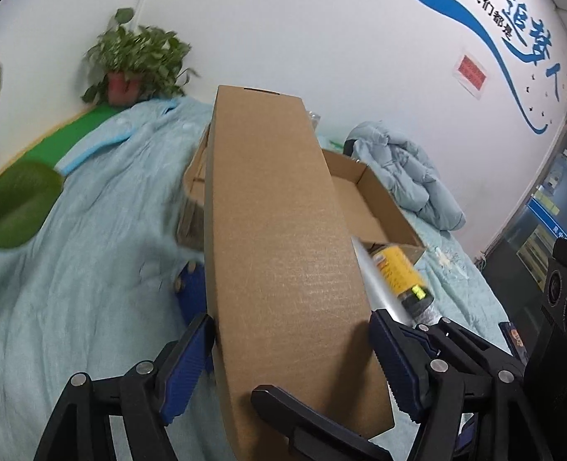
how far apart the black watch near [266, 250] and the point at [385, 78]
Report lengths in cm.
Not in frame.
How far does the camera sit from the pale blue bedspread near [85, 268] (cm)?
26.9
